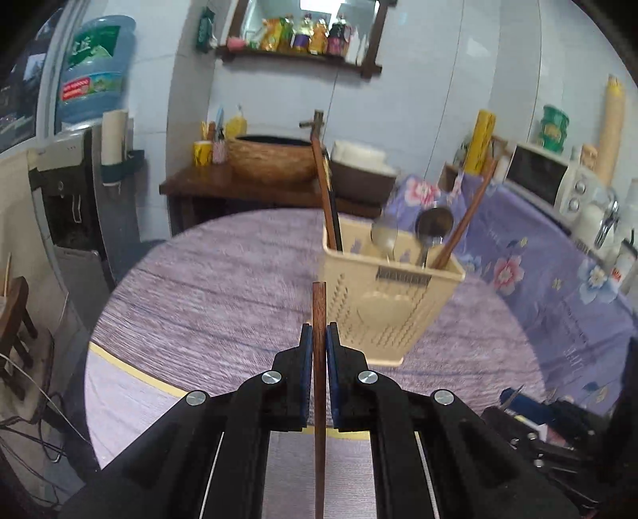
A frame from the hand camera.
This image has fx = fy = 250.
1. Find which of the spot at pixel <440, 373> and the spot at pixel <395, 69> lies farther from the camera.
the spot at pixel <395, 69>
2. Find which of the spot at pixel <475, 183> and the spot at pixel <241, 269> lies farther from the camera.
the spot at pixel <475, 183>
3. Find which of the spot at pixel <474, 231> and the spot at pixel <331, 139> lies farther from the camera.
the spot at pixel <331, 139>
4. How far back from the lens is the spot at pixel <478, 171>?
about 0.965 m
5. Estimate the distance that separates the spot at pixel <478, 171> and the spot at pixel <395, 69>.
about 0.653 m
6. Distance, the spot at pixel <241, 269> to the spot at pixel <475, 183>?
about 1.075 m
